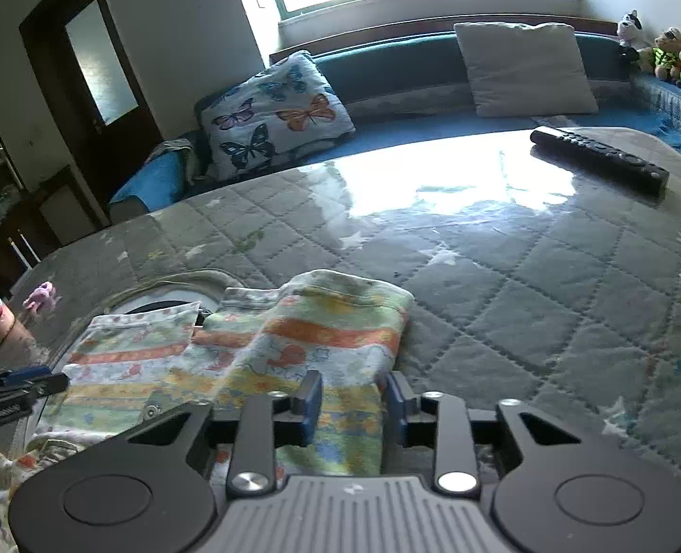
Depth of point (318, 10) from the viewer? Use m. 1.87 m
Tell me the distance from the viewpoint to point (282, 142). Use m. 1.41 m
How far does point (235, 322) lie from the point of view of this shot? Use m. 0.24 m
